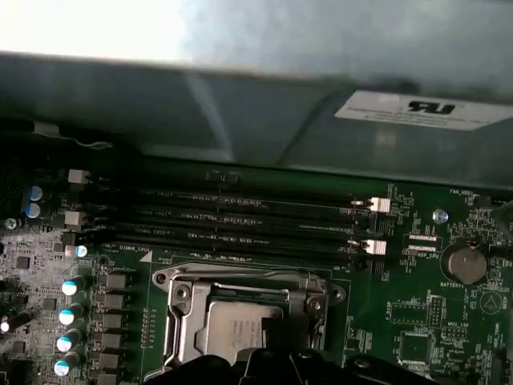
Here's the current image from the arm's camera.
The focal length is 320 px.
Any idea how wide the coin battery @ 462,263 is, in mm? About 20 mm.
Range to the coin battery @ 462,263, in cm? About 16.4 cm.
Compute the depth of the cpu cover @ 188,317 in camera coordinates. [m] About 0.162 m.
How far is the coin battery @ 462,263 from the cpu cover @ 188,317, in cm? About 14.5 cm.
